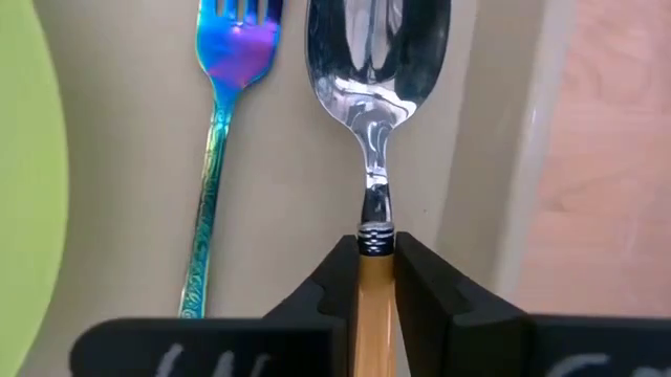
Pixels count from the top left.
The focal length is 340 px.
To tow the orange-handled spoon at pixel (379, 63) farther from the blue-handled fork at pixel (215, 179), which way should the robot drag it, left or right?
Answer: Right.
In the camera image, does the blue-handled fork at pixel (215, 179) fail to be on the gripper's left?
Answer: No.
